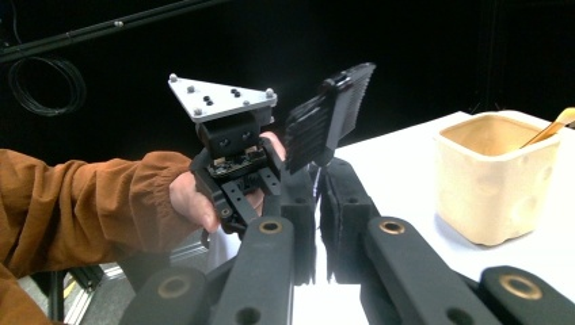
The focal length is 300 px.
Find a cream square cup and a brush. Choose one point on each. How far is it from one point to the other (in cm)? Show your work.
Cream square cup: at (494, 174), depth ≈ 25.5 cm
Brush: at (566, 118), depth ≈ 24.8 cm
Difference across the image ≈ 7.3 cm
Depth difference = 25.5 - 24.8 = 0.7 cm
Distance = √(difference across the image² + depth difference²) = √(7.3² + 0.7²) = 7.3 cm
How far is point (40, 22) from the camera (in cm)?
83.0
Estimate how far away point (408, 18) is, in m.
0.839
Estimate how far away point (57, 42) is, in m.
0.835
